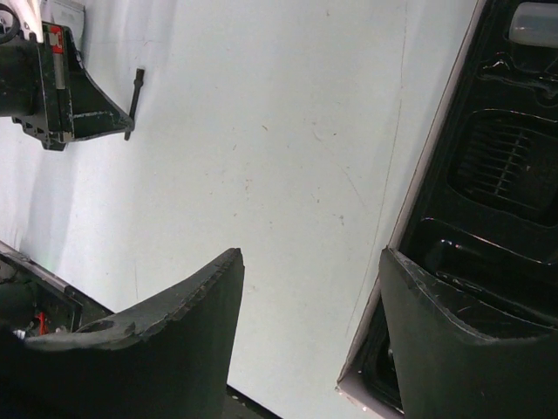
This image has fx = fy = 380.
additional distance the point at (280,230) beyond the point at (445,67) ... 0.075 meters.
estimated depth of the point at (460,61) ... 0.198 meters.
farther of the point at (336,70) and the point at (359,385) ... The point at (336,70).
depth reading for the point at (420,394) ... 0.088 meters.
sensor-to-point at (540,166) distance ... 0.183 meters.
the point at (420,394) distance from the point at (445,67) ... 0.235 meters.
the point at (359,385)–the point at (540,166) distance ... 0.164 meters.
